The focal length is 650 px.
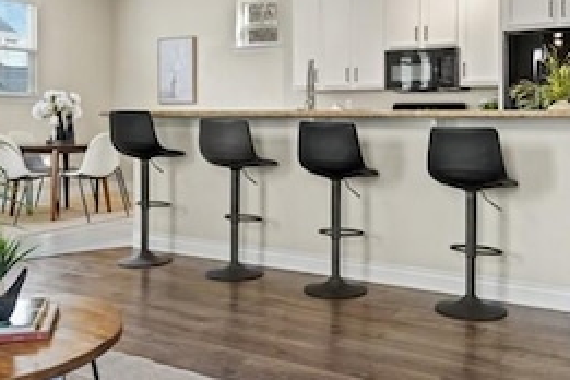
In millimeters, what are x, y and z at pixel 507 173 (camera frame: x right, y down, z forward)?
(1270, -100, 3605)

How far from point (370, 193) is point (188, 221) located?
158cm

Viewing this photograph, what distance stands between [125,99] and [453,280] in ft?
20.6

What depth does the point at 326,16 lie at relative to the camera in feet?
22.9

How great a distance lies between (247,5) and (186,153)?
11.2 feet

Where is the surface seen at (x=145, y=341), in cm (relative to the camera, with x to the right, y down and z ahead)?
(-65, 70, 319)

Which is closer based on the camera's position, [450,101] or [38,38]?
[450,101]

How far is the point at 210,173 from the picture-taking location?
16.2 feet

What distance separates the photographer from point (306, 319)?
137 inches

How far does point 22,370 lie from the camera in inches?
63.3

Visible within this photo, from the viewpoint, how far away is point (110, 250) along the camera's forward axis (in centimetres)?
534

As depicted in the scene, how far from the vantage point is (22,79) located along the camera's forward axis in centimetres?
787

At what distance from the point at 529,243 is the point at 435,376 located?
4.23 ft

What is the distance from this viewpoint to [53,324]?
1.91 meters

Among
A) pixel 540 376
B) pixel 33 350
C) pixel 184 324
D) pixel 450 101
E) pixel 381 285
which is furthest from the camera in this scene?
pixel 450 101

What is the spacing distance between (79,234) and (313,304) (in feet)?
9.09

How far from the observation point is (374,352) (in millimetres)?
2974

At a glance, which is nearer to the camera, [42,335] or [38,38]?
[42,335]

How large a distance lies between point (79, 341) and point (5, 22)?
6.85m

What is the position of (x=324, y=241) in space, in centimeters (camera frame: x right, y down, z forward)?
(28, 33, 445)

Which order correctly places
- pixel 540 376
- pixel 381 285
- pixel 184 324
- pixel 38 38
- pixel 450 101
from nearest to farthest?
pixel 540 376, pixel 184 324, pixel 381 285, pixel 450 101, pixel 38 38

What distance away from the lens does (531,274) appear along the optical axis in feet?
11.9

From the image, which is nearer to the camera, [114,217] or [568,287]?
[568,287]
